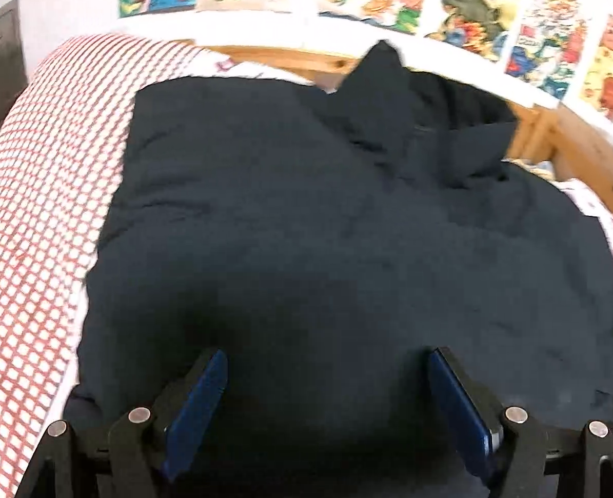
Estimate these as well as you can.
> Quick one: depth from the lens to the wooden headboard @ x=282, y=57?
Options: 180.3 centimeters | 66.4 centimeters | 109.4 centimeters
66.4 centimeters
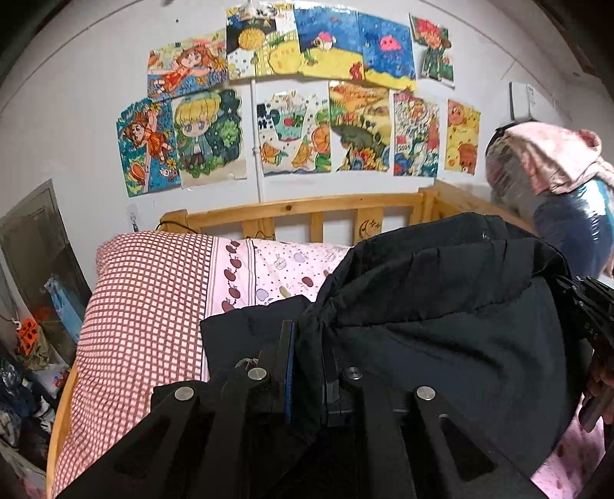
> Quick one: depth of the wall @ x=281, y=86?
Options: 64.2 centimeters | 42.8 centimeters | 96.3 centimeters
64.2 centimeters
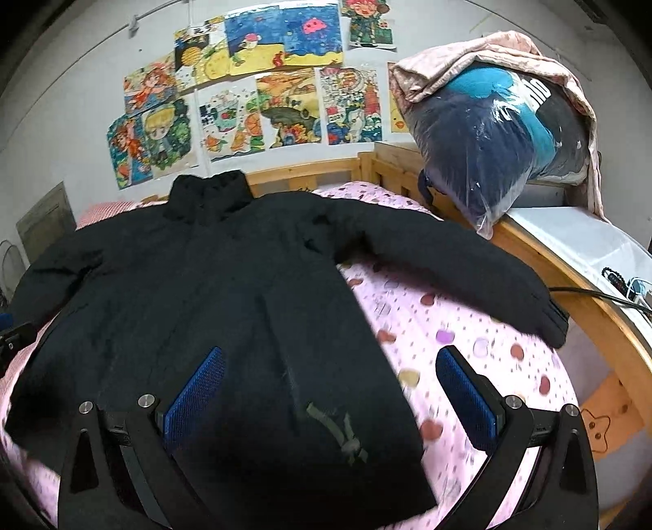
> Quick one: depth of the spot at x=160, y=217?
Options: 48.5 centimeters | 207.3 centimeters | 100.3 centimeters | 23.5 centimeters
48.5 centimeters
